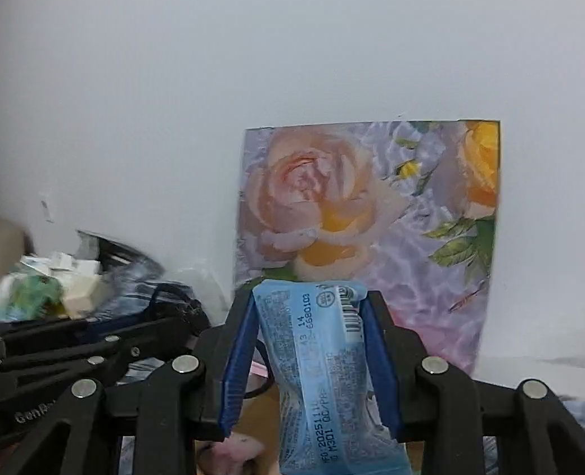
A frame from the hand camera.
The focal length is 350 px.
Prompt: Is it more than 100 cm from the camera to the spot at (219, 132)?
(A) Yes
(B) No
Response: B

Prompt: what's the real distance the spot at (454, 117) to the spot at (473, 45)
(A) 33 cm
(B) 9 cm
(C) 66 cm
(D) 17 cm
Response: B

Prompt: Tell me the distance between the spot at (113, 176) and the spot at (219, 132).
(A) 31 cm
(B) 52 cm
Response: A

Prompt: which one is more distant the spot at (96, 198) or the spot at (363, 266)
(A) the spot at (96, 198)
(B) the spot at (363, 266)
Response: A

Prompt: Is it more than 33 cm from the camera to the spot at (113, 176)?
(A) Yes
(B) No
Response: A

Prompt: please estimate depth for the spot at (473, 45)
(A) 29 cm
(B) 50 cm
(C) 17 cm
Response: A

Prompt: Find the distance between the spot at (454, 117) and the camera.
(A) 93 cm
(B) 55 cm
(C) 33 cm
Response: C

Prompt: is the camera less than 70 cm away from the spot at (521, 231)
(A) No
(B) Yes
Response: B

